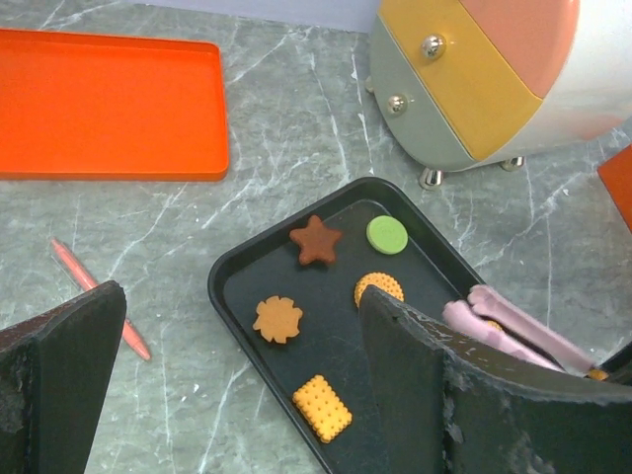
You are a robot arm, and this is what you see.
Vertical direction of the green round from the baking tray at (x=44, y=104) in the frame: down
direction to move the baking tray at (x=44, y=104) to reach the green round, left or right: right
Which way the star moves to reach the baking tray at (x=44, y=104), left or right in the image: left.
